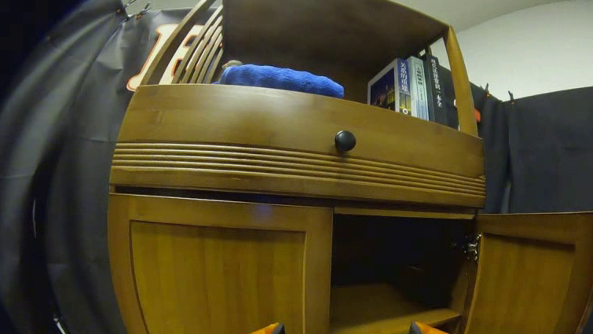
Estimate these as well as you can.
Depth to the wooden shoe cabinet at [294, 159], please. Roughly 10.8 in.
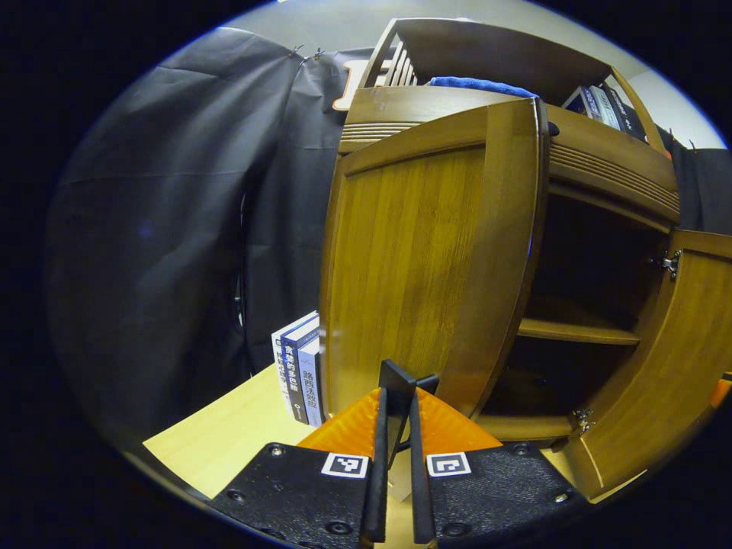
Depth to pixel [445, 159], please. Roughly 5.1 in.
